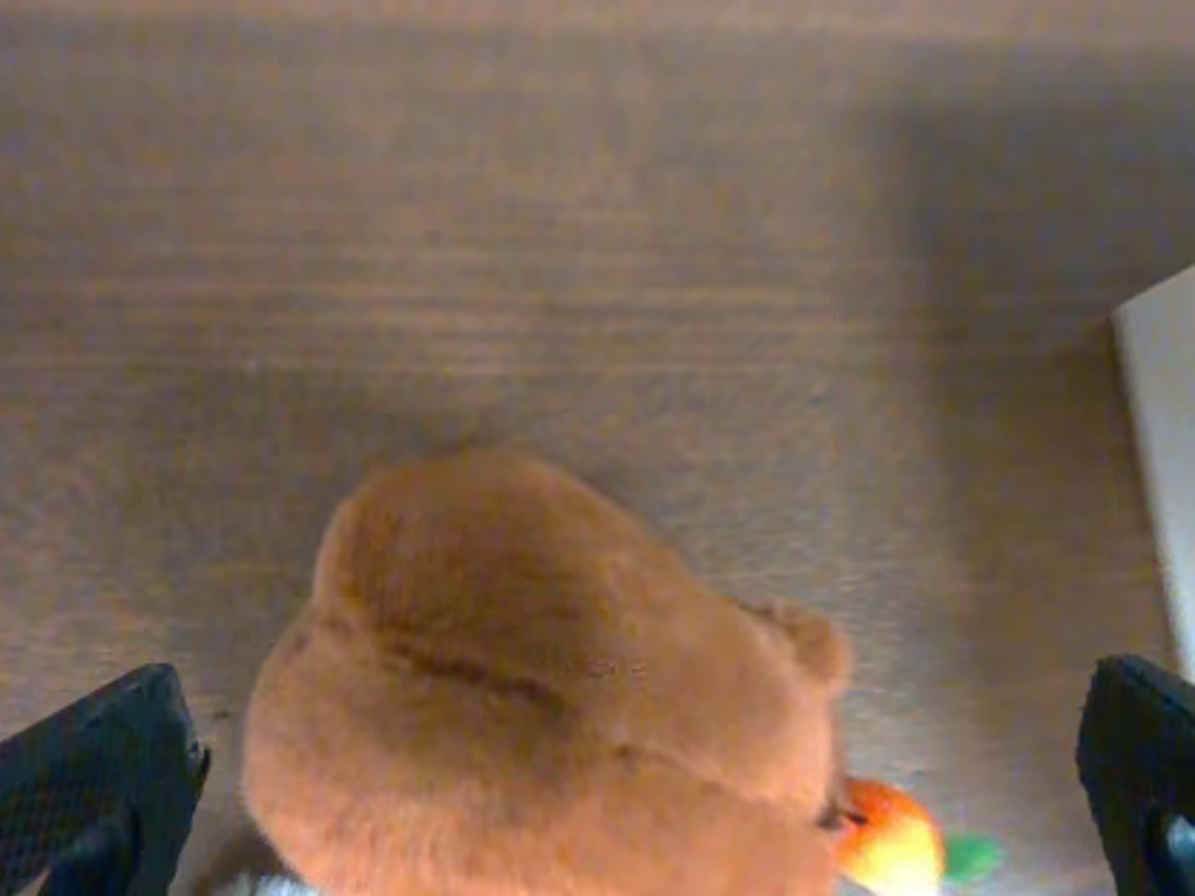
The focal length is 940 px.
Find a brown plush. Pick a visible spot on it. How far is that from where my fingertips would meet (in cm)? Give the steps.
Where the fingertips would meet: pixel (641, 711), depth ≈ 9.5 cm
Brown plush: pixel (541, 722), depth ≈ 13.0 cm
Ahead = object depth − fingertip depth = 13.0 − 9.5 = 3.5 cm
Right of the fingertips ≈ -1.4 cm
Down from the fingertips ≈ 1.4 cm
Total distance = √(ahead² + right² + down²) = √(3.5² + (-1.4)² + 1.4²) = 4.0 cm
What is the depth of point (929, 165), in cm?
27.8
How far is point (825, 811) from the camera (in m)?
0.164
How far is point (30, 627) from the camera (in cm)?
20.3
